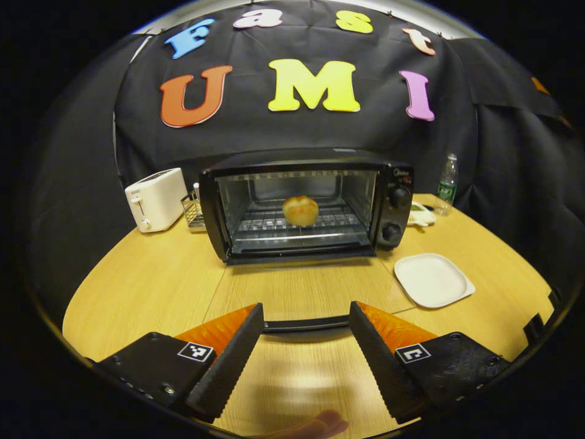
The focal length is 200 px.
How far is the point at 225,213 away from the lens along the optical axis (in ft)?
1.026

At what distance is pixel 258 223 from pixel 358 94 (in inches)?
27.80

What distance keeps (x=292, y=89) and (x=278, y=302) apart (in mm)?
788

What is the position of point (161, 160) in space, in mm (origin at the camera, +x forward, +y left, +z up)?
(653, 565, 282)

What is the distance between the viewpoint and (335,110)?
2.095ft

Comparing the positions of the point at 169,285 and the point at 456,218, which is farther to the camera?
the point at 456,218

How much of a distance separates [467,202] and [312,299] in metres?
1.172

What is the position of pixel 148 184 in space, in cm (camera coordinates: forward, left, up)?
(40.3, 38.4, 10.6)

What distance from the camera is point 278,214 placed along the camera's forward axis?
0.447 m

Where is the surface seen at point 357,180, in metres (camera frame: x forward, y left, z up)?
(0.368, -0.129, 0.089)

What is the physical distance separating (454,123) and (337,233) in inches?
39.13

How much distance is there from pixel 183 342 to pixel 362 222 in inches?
13.75

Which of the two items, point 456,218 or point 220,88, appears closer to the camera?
point 456,218

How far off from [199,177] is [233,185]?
4.01 inches

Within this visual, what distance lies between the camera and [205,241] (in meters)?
0.432

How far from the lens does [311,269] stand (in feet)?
1.101

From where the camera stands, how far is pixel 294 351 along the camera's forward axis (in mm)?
187

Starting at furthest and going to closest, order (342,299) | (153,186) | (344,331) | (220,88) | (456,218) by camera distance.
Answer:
(220,88) → (456,218) → (153,186) → (342,299) → (344,331)

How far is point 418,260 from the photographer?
0.318 meters

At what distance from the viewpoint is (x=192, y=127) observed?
0.618 meters

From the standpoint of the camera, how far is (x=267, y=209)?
47.9cm

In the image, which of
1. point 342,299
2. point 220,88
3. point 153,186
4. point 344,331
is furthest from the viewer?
point 220,88

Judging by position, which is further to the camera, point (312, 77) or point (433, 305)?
point (312, 77)
